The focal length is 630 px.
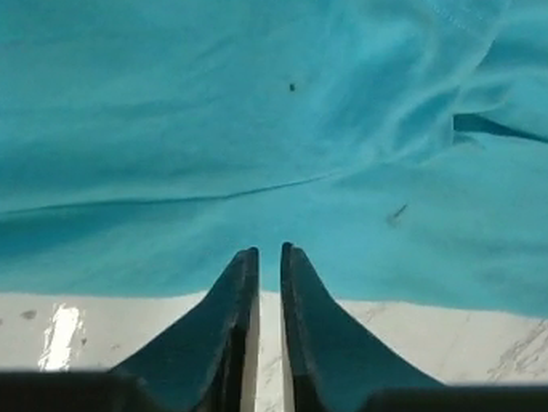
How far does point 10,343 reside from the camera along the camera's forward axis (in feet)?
0.793

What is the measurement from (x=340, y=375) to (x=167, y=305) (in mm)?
194

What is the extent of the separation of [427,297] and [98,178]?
0.196 meters

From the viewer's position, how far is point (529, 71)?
10.39 inches

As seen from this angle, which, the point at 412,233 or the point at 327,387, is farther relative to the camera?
the point at 412,233

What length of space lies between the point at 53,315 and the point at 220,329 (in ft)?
0.552

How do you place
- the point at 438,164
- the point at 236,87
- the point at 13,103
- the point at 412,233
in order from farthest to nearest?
the point at 412,233, the point at 438,164, the point at 236,87, the point at 13,103

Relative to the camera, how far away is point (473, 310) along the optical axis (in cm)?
36.0

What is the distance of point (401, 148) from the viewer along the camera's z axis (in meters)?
0.249

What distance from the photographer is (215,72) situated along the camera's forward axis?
20.1cm

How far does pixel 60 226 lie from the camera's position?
0.683ft

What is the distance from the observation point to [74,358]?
259mm

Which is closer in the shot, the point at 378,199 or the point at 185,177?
the point at 185,177

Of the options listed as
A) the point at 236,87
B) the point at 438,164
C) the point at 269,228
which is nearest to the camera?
the point at 236,87

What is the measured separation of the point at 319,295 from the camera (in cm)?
11.3

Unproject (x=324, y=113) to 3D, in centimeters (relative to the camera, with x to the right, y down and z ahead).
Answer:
(1.9, -3.4, 23.1)

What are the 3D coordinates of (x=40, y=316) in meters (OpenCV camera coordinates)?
(-0.089, 0.042, 0.241)

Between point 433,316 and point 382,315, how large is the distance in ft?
0.125

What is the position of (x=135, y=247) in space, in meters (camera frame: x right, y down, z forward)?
(-0.049, 0.015, 0.223)

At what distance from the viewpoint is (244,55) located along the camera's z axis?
0.667 ft

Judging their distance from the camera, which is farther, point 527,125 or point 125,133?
point 527,125

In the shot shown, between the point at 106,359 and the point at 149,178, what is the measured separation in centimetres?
10.0
